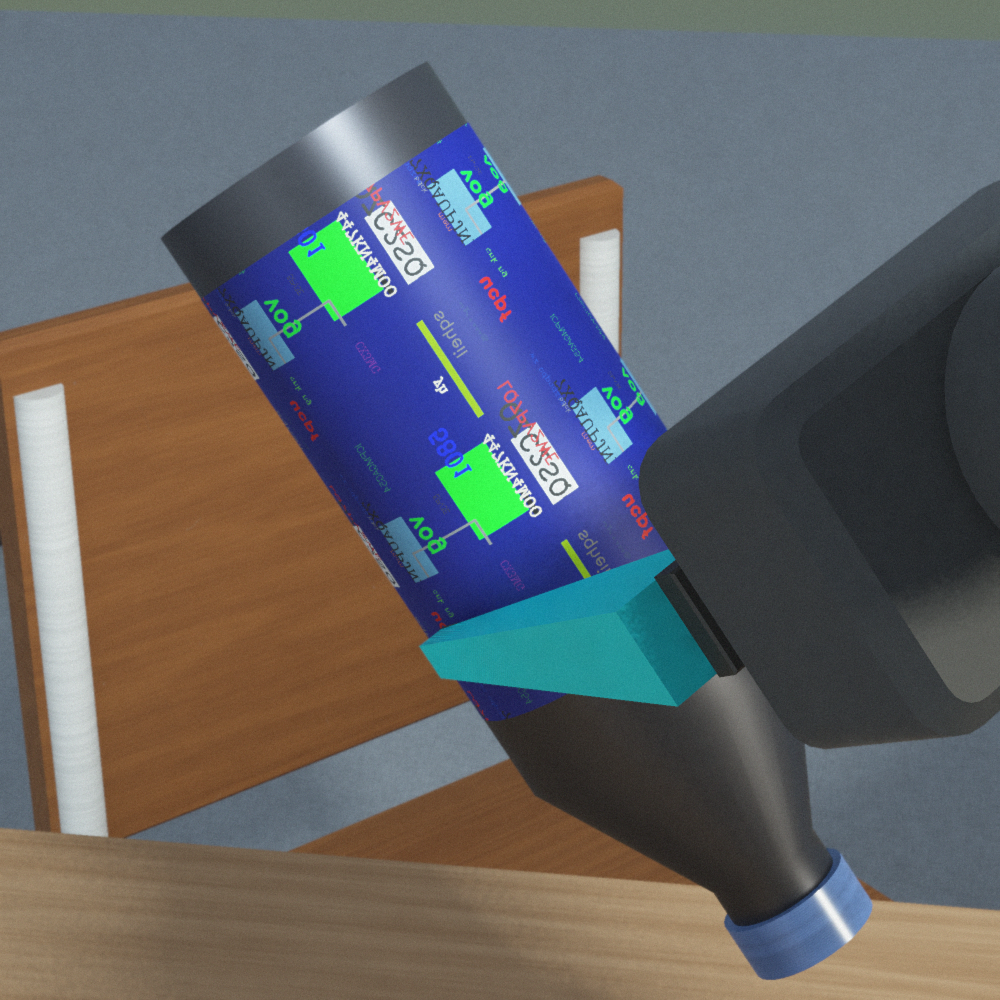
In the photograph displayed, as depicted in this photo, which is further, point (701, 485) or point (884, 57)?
point (884, 57)

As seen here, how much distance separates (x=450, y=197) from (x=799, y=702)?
0.15 meters

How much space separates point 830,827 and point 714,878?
187.2 cm

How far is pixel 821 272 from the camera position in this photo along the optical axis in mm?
3702

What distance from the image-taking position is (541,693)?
0.49 m

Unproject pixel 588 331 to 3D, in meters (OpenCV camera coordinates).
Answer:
(0.018, -0.035, 0.500)

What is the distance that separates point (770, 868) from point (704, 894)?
6.57 inches

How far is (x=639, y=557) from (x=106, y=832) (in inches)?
37.75

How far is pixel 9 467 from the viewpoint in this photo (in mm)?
1283

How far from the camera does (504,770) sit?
160.3cm

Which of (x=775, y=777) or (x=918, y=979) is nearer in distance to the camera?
(x=775, y=777)

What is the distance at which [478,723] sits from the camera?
8.316 feet

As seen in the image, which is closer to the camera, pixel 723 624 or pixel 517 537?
pixel 723 624

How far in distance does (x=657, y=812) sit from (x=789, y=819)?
31 millimetres

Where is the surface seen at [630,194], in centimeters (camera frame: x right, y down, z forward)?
(21.7, -50.9, 403.8)

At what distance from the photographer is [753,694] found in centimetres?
49.8

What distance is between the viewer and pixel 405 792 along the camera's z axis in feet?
7.93

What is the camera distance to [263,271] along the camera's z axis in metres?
0.48

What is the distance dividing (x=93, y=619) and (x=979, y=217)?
101.3cm

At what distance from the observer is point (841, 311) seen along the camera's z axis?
1.266 ft

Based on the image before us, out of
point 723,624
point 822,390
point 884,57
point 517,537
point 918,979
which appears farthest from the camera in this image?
point 884,57

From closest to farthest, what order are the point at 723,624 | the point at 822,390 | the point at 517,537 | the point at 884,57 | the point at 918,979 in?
the point at 822,390 < the point at 723,624 < the point at 517,537 < the point at 918,979 < the point at 884,57

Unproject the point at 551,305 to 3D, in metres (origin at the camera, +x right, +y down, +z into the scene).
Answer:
(0.010, -0.040, 0.493)
